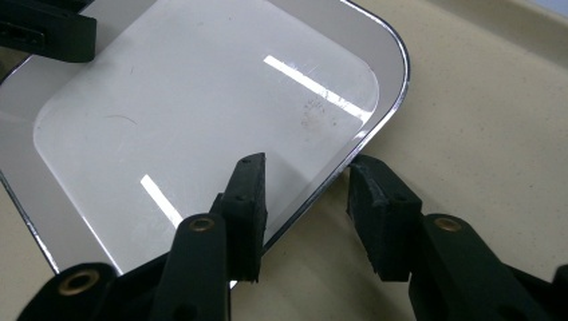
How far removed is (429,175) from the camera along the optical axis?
0.11 meters

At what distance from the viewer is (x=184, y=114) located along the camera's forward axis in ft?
0.45

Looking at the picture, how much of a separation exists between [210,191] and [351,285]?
66 millimetres

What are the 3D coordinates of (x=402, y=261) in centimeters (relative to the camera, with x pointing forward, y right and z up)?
(7.2, 2.9, -2.5)

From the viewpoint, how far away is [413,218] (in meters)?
0.07

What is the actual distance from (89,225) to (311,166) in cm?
10.1

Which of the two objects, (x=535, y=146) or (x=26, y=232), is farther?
(x=26, y=232)

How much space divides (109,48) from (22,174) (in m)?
0.08

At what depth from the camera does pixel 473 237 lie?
0.06m

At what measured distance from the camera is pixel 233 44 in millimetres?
143

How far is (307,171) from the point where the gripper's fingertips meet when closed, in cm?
0.5

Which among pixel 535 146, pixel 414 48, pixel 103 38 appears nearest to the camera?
pixel 535 146

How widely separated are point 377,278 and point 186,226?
70 mm

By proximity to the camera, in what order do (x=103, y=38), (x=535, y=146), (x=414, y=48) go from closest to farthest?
(x=535, y=146), (x=414, y=48), (x=103, y=38)

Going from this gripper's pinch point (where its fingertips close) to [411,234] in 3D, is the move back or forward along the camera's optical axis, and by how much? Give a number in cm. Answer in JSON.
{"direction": "back", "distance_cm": 4.3}

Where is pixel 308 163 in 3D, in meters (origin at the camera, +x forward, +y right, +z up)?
(0.118, 0.010, -0.002)

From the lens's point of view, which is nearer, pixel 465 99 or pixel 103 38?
pixel 465 99

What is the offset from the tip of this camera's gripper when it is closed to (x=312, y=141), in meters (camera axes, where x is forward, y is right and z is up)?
(0.008, 0.003, 0.014)

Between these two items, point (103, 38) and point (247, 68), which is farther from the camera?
point (103, 38)

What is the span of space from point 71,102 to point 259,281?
0.442ft

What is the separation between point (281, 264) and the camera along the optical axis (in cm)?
10.8

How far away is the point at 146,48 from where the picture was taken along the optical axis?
0.15 m

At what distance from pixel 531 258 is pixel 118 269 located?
15.0 cm

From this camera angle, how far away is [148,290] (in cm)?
6.2

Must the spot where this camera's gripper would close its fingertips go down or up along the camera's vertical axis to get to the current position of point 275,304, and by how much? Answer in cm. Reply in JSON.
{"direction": "down", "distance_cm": 4.5}

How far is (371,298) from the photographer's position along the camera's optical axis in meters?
0.10

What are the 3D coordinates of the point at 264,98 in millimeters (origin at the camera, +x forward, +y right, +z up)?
(131, -9, 28)
